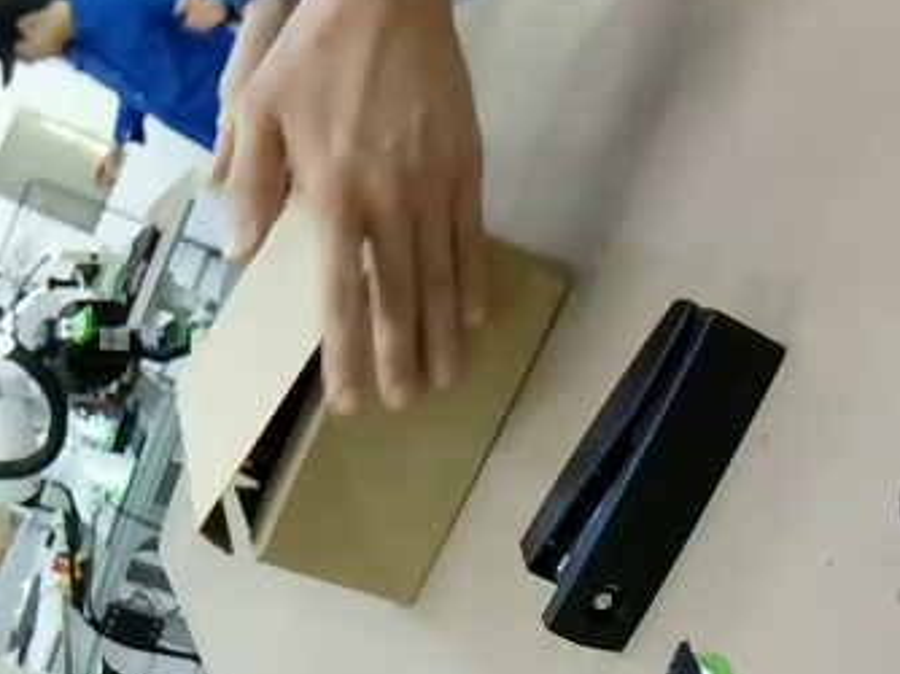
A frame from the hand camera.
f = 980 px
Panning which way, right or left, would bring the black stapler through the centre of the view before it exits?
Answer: right
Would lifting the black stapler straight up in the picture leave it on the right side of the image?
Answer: yes
